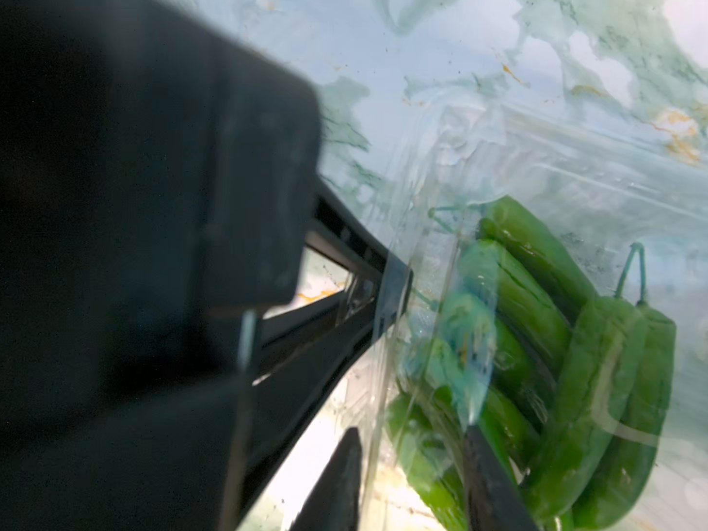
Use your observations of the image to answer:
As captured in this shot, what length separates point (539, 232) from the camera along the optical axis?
12.5cm

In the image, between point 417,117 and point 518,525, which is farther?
point 417,117

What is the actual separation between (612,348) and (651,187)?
102 millimetres

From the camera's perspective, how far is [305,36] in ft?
0.563

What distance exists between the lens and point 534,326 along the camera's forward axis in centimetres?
11.3

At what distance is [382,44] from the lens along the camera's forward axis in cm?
16.6

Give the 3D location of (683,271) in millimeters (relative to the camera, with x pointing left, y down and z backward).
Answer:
(-165, 3, -141)

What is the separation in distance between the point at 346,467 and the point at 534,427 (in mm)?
76

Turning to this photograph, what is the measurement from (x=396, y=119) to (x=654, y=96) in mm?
135

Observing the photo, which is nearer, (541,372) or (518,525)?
(518,525)

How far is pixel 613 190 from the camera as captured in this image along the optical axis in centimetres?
14.7

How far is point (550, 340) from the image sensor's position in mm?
111

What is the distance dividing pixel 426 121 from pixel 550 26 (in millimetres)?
81

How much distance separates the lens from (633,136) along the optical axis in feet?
0.482

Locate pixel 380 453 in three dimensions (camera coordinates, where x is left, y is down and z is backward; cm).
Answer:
(-1.4, 8.2, -15.4)

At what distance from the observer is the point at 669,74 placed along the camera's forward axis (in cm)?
14.5

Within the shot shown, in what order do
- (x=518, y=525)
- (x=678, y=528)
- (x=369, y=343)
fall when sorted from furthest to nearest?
(x=678, y=528) > (x=369, y=343) > (x=518, y=525)

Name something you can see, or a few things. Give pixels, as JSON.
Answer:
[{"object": "clear ribbed plastic container", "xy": [649, 190]}]
